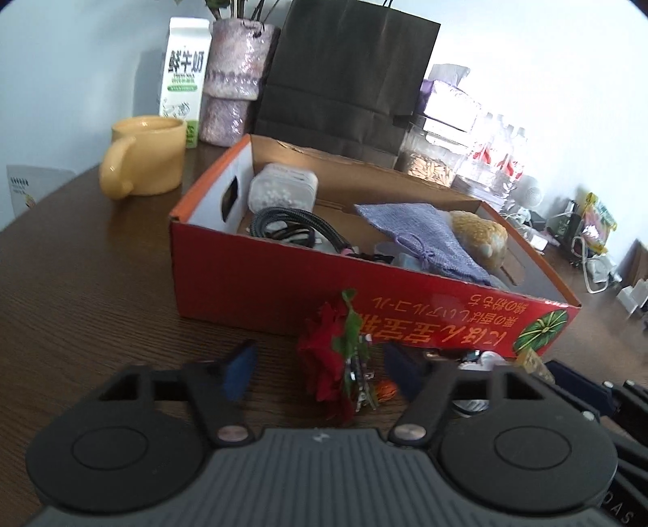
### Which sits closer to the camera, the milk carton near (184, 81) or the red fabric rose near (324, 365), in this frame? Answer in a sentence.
Between the milk carton near (184, 81) and the red fabric rose near (324, 365), the lens is nearest to the red fabric rose.

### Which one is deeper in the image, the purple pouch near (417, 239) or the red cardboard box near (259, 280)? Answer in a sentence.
Of the red cardboard box near (259, 280) and the purple pouch near (417, 239), the one farther from the camera is the purple pouch.

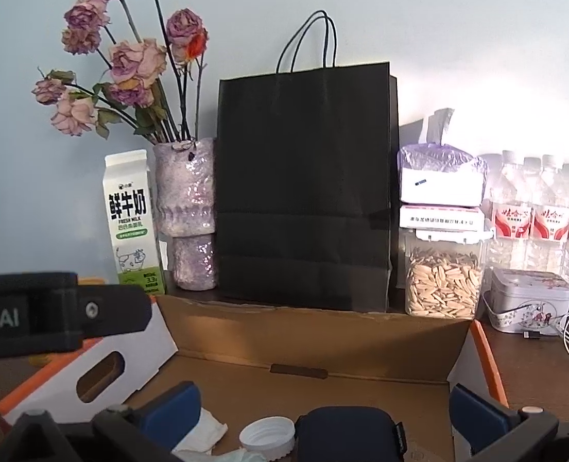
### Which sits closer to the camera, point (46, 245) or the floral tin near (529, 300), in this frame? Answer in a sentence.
Between point (46, 245) and the floral tin near (529, 300), the lens is nearest to the floral tin near (529, 300).

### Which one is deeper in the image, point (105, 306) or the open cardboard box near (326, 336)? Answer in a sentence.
Of the open cardboard box near (326, 336) and point (105, 306), the one farther from the camera is the open cardboard box near (326, 336).

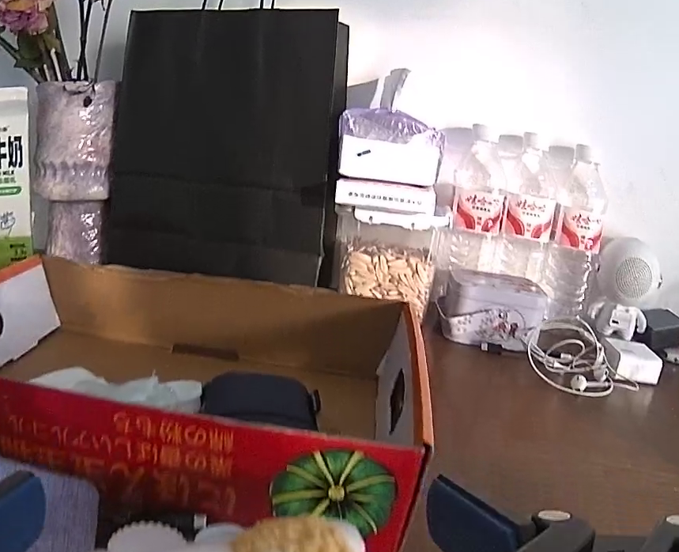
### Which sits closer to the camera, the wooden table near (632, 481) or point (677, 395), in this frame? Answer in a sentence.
Between the wooden table near (632, 481) and point (677, 395), the lens is nearest to the wooden table near (632, 481).

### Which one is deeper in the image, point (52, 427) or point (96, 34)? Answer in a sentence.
Of point (96, 34) and point (52, 427), the one farther from the camera is point (96, 34).

